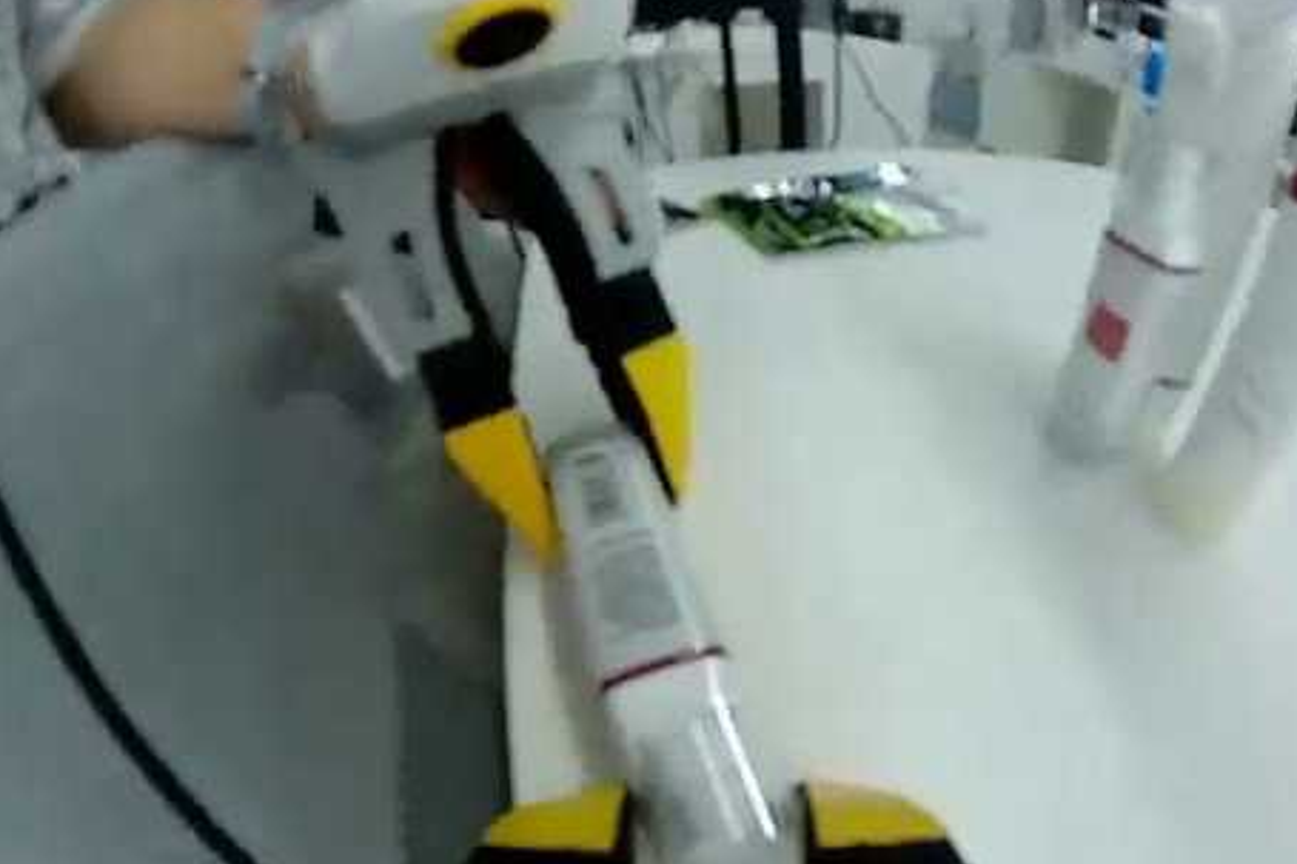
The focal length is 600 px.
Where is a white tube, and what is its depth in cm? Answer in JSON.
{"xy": [657, 657], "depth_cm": 11.5}
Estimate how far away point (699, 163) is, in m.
0.434
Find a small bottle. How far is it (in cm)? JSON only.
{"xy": [1153, 249], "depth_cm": 12.1}
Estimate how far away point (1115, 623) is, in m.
0.144
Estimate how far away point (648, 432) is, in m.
0.167
